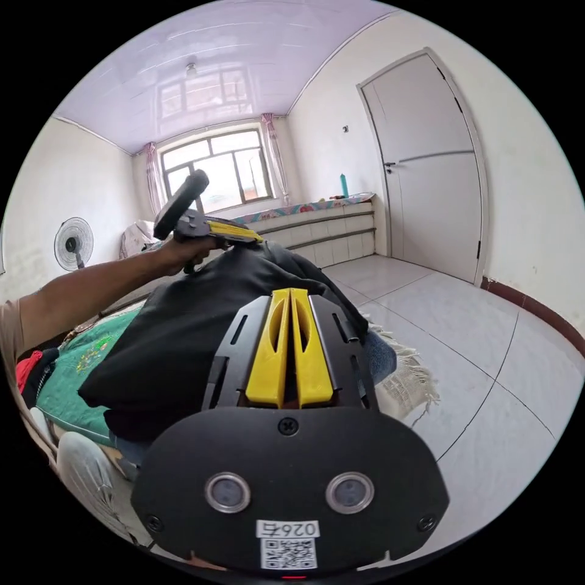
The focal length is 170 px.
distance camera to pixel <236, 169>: 295.2 cm.
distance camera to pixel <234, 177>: 302.0 cm.
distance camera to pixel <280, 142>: 273.1 cm.
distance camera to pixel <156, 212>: 245.5 cm.
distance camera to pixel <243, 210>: 331.8 cm.
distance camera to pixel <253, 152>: 286.7 cm.
